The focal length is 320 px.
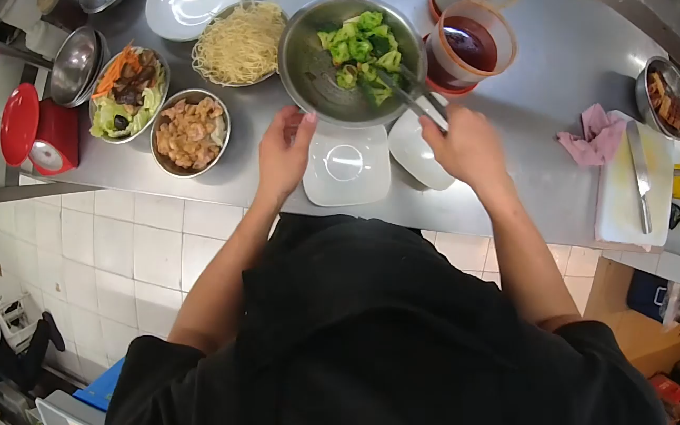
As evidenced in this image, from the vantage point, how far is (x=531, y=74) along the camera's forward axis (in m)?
0.591

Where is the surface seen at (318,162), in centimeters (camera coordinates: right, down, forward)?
(-3.8, -8.7, 55.6)

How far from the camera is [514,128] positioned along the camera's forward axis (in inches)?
23.98

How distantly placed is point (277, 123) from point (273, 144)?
3.9 centimetres

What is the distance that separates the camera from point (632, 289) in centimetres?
160.4

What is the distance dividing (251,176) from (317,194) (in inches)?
5.14

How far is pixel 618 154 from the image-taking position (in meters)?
0.603

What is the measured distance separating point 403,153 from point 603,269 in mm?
2038

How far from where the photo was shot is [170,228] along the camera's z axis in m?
1.438

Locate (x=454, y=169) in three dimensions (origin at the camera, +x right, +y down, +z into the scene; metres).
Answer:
(0.139, -0.052, 0.377)

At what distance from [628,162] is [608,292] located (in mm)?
1732

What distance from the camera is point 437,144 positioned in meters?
0.391

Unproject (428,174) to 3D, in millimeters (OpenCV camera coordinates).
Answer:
(155, -66, 550)

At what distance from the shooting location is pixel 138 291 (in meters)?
1.454

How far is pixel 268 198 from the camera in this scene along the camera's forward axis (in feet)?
1.435

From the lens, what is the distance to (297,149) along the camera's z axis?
1.438 feet

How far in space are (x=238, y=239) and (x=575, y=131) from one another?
2.532 feet

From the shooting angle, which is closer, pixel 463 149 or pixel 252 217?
pixel 463 149

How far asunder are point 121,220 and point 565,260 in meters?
2.499
